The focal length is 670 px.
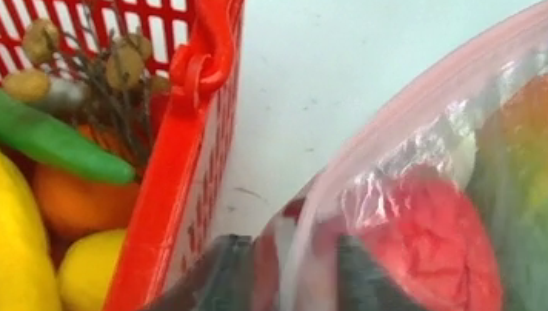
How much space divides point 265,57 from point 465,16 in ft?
0.561

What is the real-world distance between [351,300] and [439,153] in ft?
0.303

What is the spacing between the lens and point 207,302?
102mm

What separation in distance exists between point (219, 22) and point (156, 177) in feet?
0.196

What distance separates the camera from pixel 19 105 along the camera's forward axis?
1.327 ft

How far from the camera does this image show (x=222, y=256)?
0.412ft

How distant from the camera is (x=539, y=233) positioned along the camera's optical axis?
8.39 inches

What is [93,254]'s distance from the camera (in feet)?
1.232

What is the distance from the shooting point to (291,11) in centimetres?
55.3

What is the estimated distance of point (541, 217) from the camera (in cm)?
21.2

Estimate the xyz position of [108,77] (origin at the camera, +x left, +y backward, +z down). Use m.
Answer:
(0.092, -0.378, -0.043)

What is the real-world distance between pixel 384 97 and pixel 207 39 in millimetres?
297

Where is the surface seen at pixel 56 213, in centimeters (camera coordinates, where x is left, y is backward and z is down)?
(12.8, -39.9, 3.4)

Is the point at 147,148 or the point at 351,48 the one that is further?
the point at 351,48

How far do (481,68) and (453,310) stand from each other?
70 mm

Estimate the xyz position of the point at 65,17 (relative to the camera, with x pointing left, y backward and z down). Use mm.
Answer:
(136, -444, -90)

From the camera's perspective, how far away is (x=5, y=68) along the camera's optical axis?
48.6 cm

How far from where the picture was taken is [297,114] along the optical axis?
505 mm

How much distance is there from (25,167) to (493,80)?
320 millimetres
